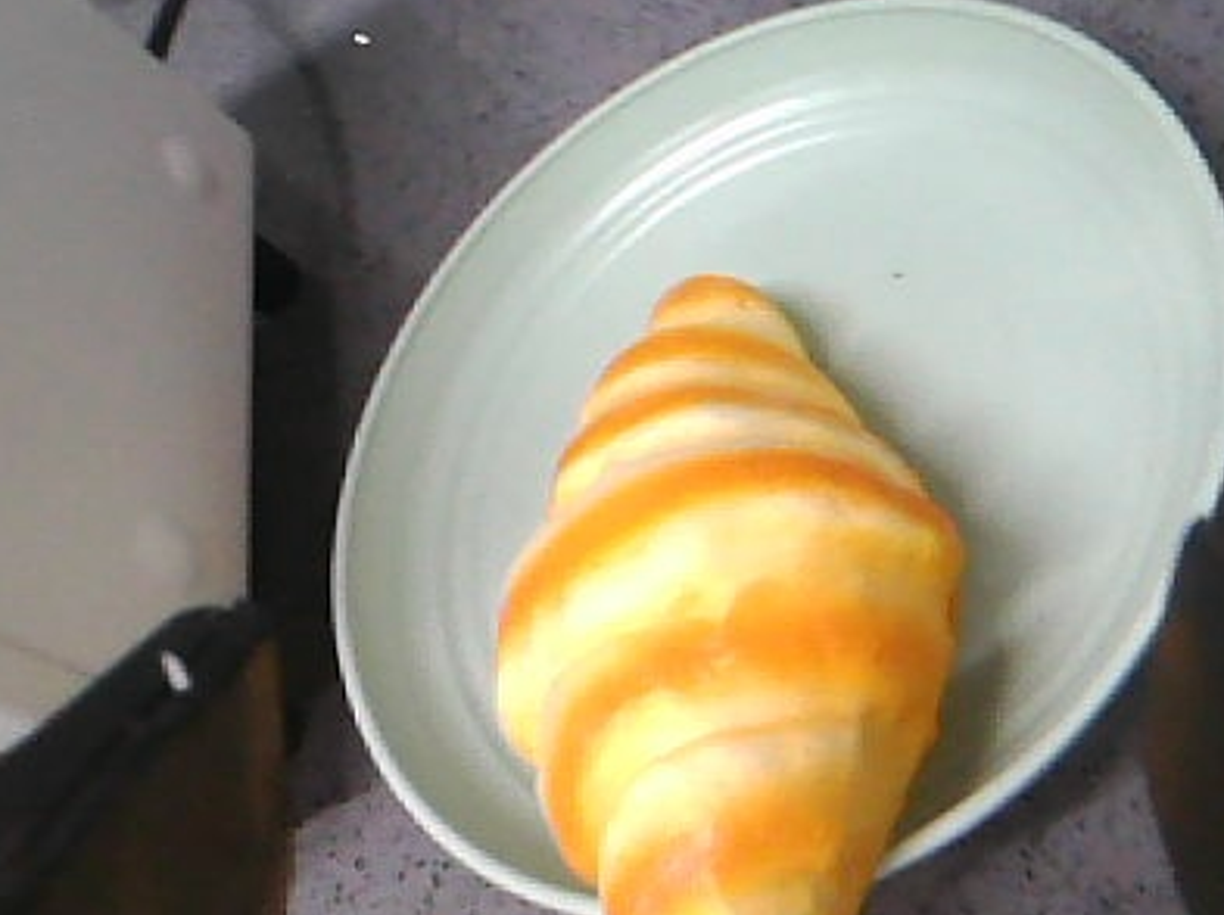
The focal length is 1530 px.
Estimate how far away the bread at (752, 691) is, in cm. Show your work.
Actual size: about 7.2 cm
Opposite edges: (508, 590), (919, 760)
Apparent size = sqrt((919 - 508)^2 + (760 - 590)^2) = 445 px
Distance from the camera = focal length * actual size / apparent size = 1530 * 7.2 / 445 = 24.8 cm
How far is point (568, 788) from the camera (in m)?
0.239
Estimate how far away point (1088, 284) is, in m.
0.293
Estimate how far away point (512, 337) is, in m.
0.366
